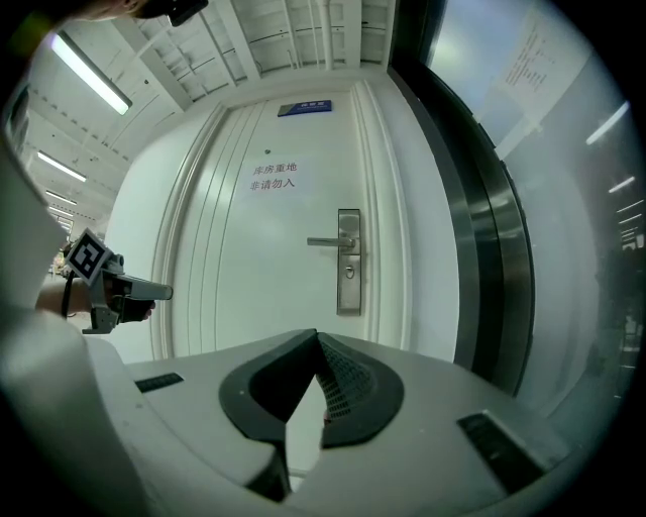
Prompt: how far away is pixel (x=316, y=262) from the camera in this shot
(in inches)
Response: 18.7

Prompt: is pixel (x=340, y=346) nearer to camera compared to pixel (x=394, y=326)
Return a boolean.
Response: True

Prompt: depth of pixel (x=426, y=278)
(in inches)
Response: 15.7

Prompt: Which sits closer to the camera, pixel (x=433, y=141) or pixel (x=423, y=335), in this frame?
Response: pixel (x=423, y=335)

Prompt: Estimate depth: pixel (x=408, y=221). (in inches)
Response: 17.0

